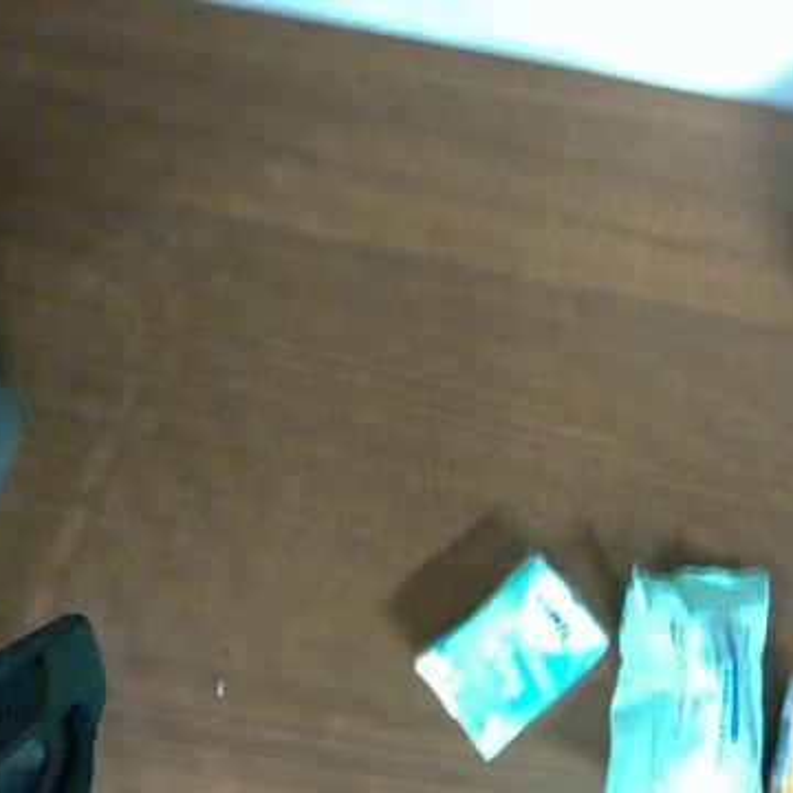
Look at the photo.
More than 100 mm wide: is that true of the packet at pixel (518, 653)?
nope
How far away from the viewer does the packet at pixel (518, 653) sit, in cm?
31.7 cm
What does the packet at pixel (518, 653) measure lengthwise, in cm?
7.7 cm
